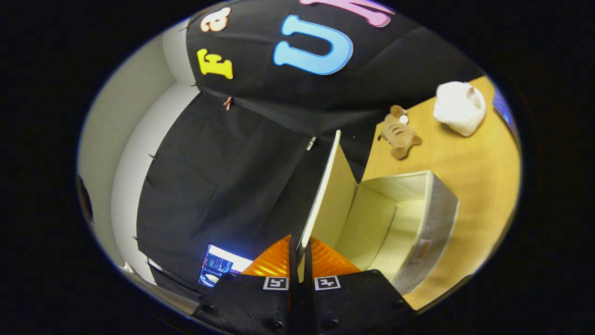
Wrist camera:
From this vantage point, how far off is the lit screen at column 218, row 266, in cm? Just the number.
67.0
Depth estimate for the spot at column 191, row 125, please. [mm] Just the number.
992
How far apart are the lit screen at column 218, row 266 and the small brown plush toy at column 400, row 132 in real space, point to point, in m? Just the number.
1.212
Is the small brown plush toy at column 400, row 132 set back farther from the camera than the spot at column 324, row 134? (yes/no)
no
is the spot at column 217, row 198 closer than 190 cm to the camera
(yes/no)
yes
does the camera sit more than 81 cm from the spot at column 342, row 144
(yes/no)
yes
